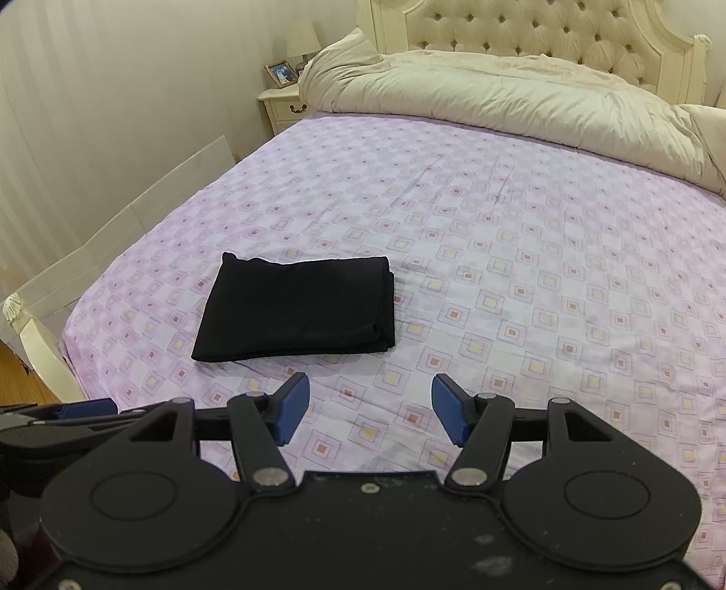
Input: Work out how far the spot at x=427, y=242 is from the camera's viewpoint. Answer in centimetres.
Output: Its depth is about 53.7 centimetres.
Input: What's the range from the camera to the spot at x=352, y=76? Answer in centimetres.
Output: The camera is 96.8 centimetres from the spot at x=352, y=76.
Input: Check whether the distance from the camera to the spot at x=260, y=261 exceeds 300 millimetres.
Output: Yep.
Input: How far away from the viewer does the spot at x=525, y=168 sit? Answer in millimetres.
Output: The depth is 677 millimetres.
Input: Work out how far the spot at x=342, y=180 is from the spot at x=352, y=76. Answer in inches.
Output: Somewhere around 22.9 inches.
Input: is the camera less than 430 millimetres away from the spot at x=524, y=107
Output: Nope.
